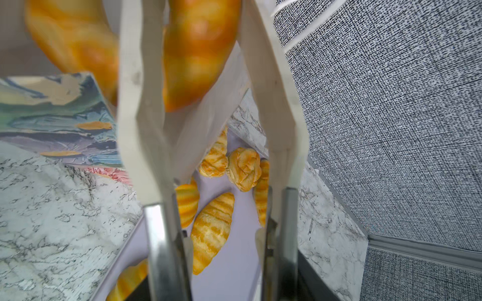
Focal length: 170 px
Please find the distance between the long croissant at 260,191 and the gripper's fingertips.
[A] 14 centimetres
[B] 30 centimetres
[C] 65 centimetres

[B] 30 centimetres

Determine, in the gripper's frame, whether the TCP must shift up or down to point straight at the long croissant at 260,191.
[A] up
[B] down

[B] down

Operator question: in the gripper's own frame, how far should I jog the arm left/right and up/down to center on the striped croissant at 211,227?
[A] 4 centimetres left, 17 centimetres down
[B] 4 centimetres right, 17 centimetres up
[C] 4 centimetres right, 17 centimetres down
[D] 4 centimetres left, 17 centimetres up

[A] 4 centimetres left, 17 centimetres down

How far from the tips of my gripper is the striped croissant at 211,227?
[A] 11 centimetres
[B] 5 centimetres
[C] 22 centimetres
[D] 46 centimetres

[C] 22 centimetres

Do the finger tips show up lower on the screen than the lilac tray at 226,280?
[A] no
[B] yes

[A] no

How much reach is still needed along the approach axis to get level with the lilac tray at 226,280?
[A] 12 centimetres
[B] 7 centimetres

[A] 12 centimetres

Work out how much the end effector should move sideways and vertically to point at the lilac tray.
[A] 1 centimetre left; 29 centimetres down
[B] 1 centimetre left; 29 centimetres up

[A] 1 centimetre left; 29 centimetres down

